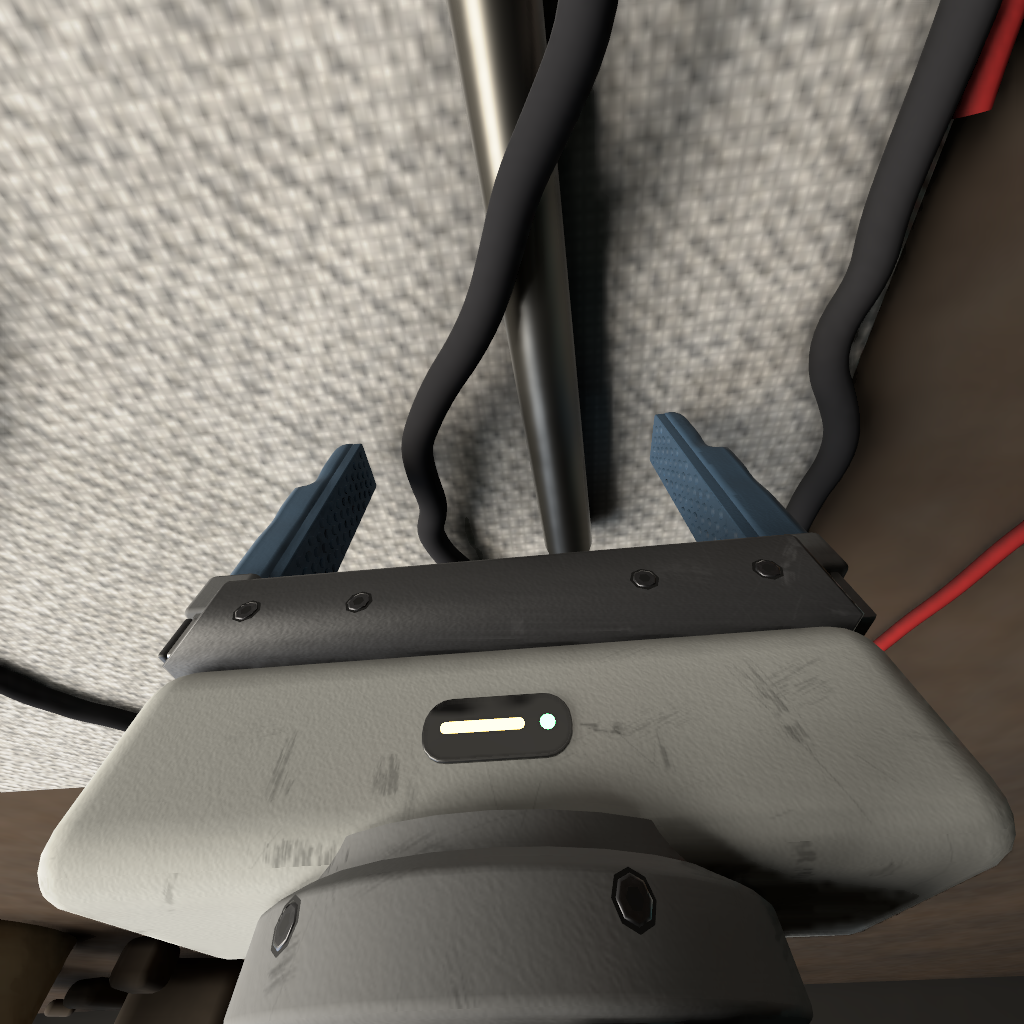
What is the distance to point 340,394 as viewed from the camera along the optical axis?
16.1cm

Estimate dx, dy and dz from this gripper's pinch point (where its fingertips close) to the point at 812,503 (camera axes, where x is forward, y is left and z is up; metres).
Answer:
(0.020, -0.134, -0.020)

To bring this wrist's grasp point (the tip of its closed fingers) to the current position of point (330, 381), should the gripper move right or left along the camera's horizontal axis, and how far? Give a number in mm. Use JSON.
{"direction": "left", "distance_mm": 68}

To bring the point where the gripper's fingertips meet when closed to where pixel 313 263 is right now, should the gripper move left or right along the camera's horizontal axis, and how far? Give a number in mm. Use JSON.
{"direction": "left", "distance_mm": 64}

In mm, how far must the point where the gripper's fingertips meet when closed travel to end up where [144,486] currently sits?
165

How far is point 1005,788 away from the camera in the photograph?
443 mm

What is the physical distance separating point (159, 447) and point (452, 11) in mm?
179

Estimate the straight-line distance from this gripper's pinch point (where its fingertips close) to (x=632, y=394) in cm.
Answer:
5.4

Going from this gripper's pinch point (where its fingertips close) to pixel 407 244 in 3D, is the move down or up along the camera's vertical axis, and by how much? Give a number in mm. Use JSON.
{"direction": "up", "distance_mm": 62}

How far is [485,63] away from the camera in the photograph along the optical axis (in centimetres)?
9.5

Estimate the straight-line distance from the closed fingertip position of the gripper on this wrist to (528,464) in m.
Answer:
0.021

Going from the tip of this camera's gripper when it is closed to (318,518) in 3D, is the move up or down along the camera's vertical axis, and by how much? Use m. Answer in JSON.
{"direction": "down", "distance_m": 0.026}

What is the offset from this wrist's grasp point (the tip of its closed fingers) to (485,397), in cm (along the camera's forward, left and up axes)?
(0.1, 0.9, 2.1)

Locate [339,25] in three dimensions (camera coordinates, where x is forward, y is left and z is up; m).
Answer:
(0.105, 0.044, 0.123)

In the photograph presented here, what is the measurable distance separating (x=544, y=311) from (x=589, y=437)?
61 mm

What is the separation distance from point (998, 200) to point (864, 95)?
73 millimetres

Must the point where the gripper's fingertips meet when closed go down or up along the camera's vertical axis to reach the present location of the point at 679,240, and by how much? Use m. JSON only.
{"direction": "up", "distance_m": 0.064}

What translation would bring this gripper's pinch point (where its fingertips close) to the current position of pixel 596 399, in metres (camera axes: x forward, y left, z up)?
(0.002, -0.035, 0.021)

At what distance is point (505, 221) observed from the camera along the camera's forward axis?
0.102 meters

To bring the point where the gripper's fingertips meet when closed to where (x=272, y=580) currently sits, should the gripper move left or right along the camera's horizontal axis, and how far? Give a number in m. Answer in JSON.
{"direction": "left", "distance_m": 0.045}
